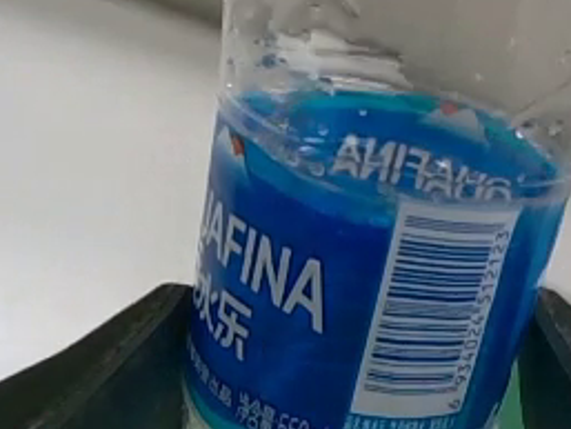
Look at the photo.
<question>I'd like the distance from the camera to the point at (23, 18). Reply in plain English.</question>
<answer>That's 65.8 cm.</answer>
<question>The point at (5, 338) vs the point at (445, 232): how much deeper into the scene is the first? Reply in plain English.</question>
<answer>Something like 45.1 cm.</answer>
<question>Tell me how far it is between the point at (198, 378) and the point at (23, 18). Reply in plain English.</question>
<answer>Around 58.3 cm.</answer>
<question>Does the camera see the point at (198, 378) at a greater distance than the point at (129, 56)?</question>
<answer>No</answer>
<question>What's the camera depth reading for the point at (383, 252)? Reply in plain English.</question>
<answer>11.1 cm or so.</answer>
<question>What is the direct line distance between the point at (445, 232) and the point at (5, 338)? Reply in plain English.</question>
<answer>They're about 49.6 cm apart.</answer>
